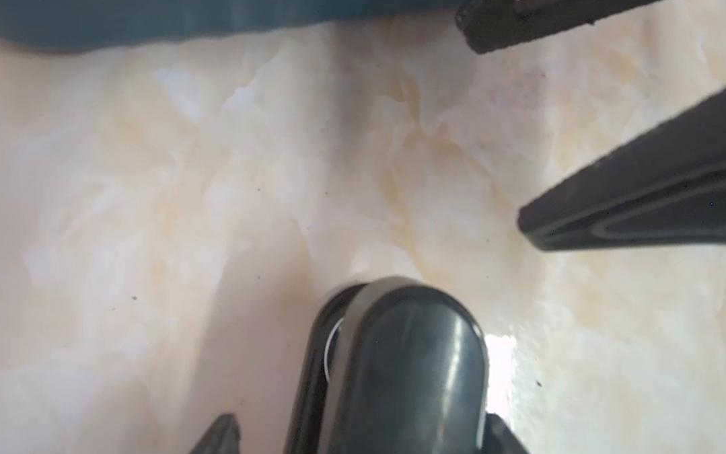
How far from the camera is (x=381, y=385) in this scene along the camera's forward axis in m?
0.083

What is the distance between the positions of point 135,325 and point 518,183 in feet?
0.445

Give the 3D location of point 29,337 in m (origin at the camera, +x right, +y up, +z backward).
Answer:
(-0.092, -0.028, -0.126)

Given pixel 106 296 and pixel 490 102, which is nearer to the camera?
pixel 106 296

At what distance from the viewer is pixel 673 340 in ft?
0.544

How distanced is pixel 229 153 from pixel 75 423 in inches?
3.24

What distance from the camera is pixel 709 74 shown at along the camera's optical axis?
0.204 m

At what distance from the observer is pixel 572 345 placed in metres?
0.158

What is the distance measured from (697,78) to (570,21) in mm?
123

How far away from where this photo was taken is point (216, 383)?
0.133m

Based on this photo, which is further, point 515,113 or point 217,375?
point 515,113

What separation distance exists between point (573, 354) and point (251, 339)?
0.347 ft

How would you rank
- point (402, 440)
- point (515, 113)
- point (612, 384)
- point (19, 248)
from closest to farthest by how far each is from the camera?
point (402, 440)
point (19, 248)
point (612, 384)
point (515, 113)

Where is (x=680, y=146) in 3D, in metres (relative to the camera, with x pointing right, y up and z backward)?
(0.050, 0.012, -0.070)

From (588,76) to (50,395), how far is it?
0.217 metres

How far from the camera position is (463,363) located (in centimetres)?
8.6

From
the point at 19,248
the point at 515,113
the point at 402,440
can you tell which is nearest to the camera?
the point at 402,440

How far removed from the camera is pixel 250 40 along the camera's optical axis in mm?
163

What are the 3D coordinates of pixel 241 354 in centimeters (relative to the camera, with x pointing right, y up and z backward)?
(-3.6, -3.4, -13.6)

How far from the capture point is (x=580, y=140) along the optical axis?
7.09 inches

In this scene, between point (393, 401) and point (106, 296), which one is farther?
point (106, 296)

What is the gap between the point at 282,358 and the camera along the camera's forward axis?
0.138 meters

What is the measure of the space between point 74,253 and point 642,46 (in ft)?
0.780
